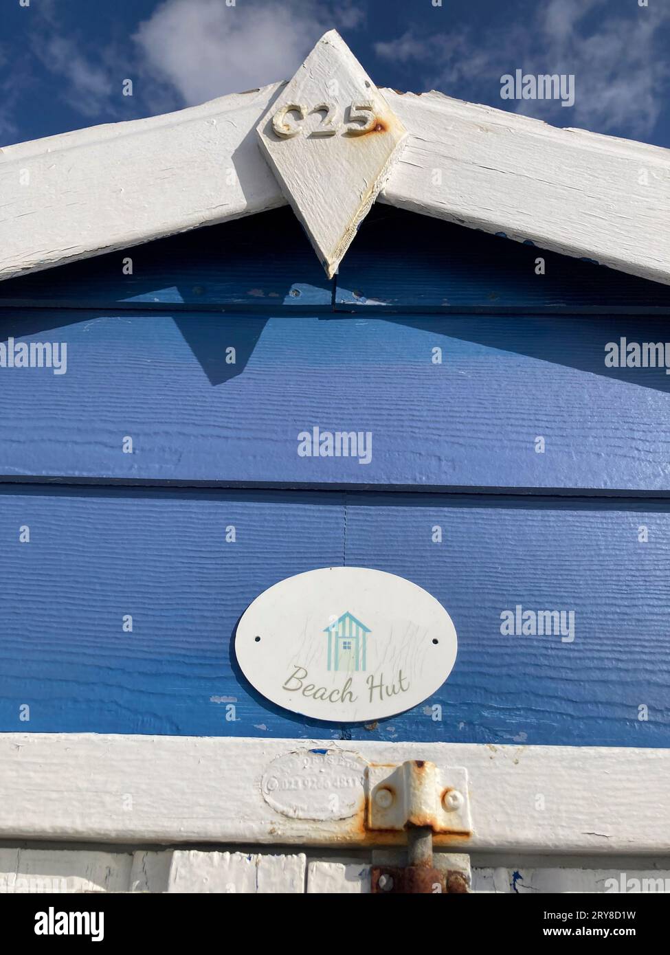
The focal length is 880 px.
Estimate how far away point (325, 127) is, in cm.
83.6
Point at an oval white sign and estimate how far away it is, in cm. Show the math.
Position in the image: (346, 644)
Edge pixels: (235, 642), (455, 646)
Size in pixels = sqrt((455 - 235)^2 + (646 - 642)^2) = 220 px
Real size ≈ 20.3 cm
Distance from the camera = focal length * real size / size in pixels = 880 * 20.3 / 220 = 81.2 cm
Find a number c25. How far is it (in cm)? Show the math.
Position in the image: (329, 121)
Edge pixels: (273, 121), (376, 117)
Size in pixels = sqrt((376 - 273)^2 + (121 - 117)^2) = 103 px
Real size ≈ 9.8 cm
Distance from the camera = focal length * real size / size in pixels = 880 * 9.8 / 103 = 83.7 cm
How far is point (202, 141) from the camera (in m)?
0.85
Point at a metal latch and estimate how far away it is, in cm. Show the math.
Position in the image: (420, 818)
Edge pixels: (414, 760), (425, 893)
Size in pixels = sqrt((425 - 414)^2 + (893 - 760)^2) = 133 px
Real size ≈ 11.3 cm
Distance from the camera = focal length * real size / size in pixels = 880 * 11.3 / 133 = 74.8 cm
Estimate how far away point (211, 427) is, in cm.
86.4
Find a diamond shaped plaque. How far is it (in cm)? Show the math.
Position in the image: (330, 146)
Edge pixels: (332, 29), (332, 276)
Size in pixels = 276 - 29 = 247 px
Real size ≈ 23.5 cm
Distance from the camera = focal length * real size / size in pixels = 880 * 23.5 / 247 = 83.7 cm
